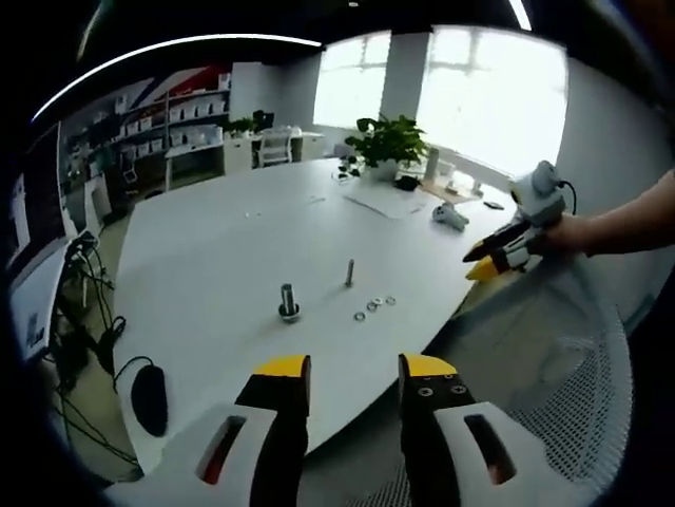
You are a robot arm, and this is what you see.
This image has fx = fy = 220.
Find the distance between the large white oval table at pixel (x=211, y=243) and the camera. roughly 513 millimetres
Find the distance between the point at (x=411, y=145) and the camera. roughly 1018 millimetres
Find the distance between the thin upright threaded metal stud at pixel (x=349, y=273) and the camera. roughly 425 millimetres
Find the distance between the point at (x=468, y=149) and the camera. roughly 2096 millimetres
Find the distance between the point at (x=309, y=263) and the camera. roughly 492 millimetres
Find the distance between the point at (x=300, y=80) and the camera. roughly 4070 millimetres
